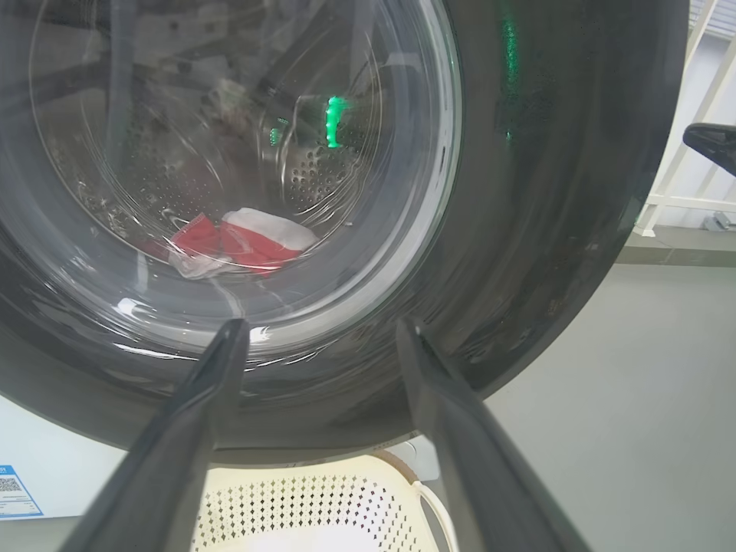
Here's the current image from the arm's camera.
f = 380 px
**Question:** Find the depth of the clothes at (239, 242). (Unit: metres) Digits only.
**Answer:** 0.373

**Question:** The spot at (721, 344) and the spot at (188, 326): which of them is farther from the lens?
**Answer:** spot at (721, 344)

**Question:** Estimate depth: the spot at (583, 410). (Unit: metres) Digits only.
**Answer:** 0.785

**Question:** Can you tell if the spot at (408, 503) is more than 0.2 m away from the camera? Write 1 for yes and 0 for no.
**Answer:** 1

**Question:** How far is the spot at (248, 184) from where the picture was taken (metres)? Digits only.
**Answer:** 0.352

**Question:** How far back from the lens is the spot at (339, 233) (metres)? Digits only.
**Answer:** 0.362

